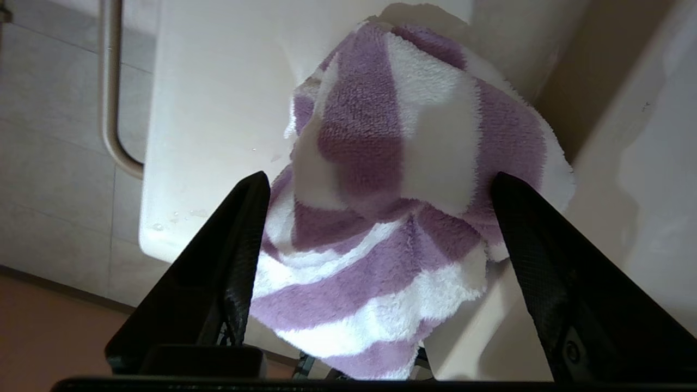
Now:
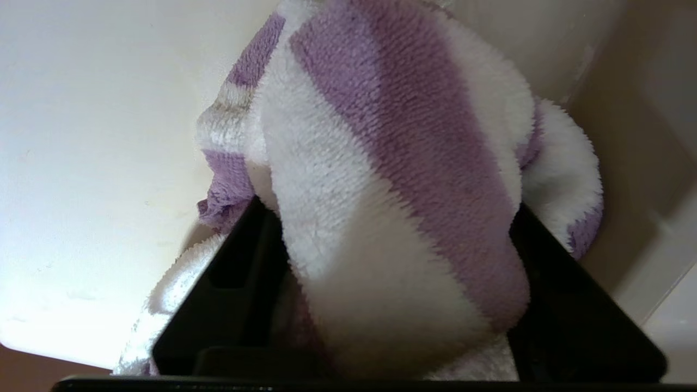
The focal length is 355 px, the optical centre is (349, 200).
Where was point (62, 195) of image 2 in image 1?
[190, 141]
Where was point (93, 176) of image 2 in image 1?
[213, 129]
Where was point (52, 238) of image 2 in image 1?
[179, 171]
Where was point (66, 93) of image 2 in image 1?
[206, 74]
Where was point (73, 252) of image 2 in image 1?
[191, 182]
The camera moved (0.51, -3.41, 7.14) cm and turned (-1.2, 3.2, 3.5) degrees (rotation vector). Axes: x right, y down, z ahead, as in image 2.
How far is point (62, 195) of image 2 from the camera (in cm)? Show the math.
In image 1: (190, 141)
Lens distortion: small
Corrected for the turn = (190, 141) rotated by (1.2, -3.2, -3.5) degrees = (161, 142)
Shift in x = 161 - 62 = 99 px
Pixels from centre = 161 - 349 = -188 px
Depth = (focal length × move right - pixels from centre × move ahead) / shift = (355 × 0.51 - (-188) × 7.14) / 99 = (181.05 - (-1342.32)) / 99 = 1523.37 / 99 = 15.4 cm
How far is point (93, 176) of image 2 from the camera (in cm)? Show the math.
In image 1: (213, 129)
Lens distortion: small
Corrected for the turn = (213, 129) rotated by (1.2, -3.2, -3.5) degrees = (185, 129)
Shift in x = 185 - 93 = 92 px
Pixels from centre = 185 - 349 = -164 px
Depth = (focal length × move right - pixels from centre × move ahead) / shift = (355 × 0.51 - (-164) × 7.14) / 92 = (181.05 - (-1170.96)) / 92 = 1352.01 / 92 = 14.7 cm
